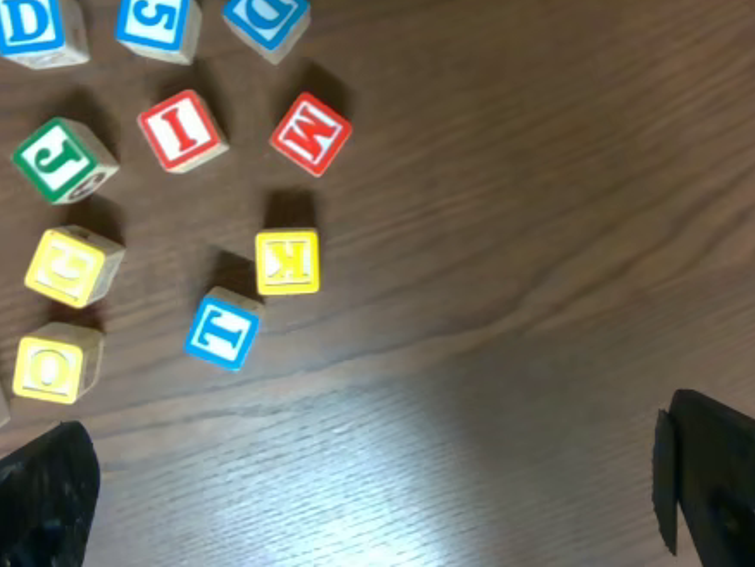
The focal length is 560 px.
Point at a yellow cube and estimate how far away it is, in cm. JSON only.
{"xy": [287, 247], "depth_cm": 27.4}
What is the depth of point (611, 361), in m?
0.327
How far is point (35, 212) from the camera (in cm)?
29.2
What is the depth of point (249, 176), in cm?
29.9
